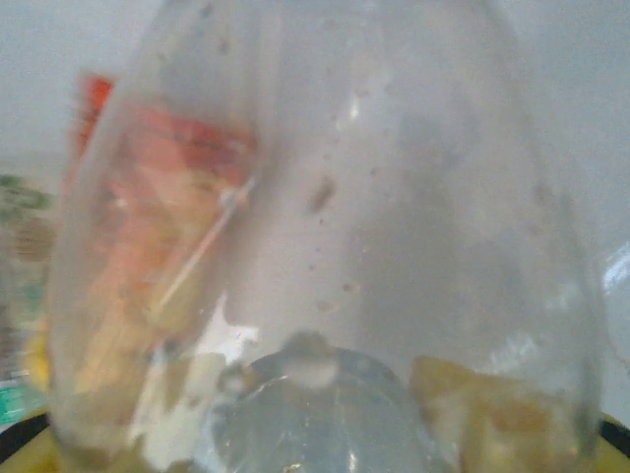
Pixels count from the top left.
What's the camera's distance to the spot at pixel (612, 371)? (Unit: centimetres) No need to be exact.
The depth is 14cm.
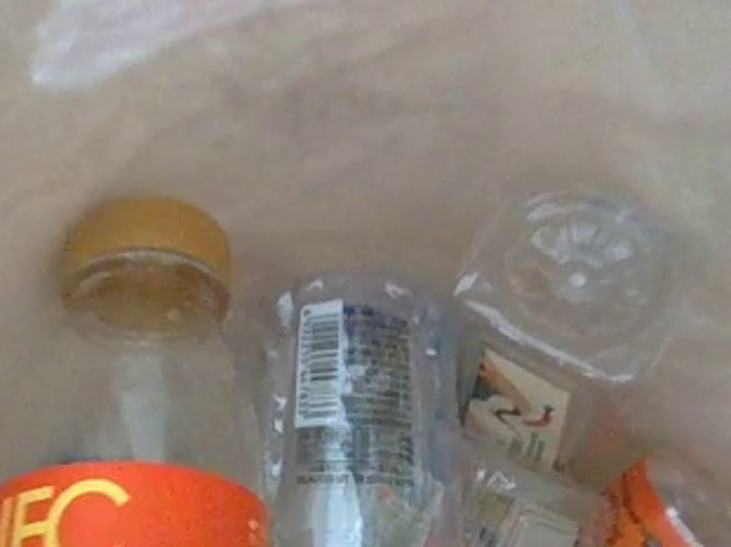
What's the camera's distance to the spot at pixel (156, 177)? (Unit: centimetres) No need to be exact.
The depth is 23cm.
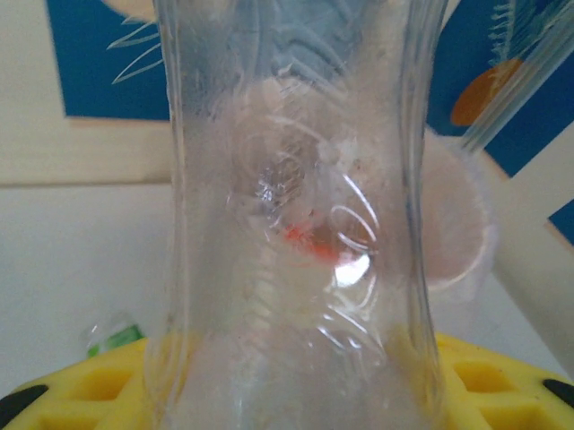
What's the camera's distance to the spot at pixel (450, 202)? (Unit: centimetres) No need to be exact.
The depth is 36cm.
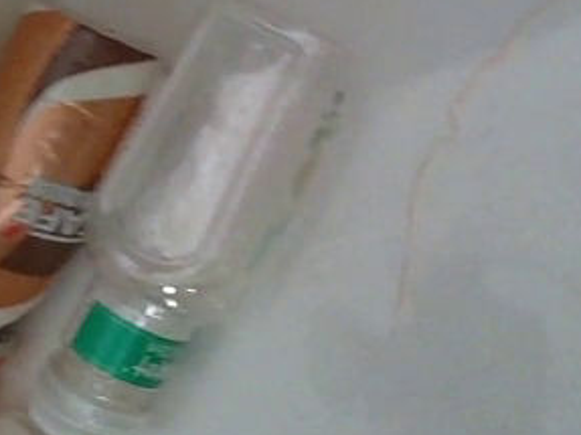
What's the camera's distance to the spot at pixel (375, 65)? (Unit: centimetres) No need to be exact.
The depth is 31cm.
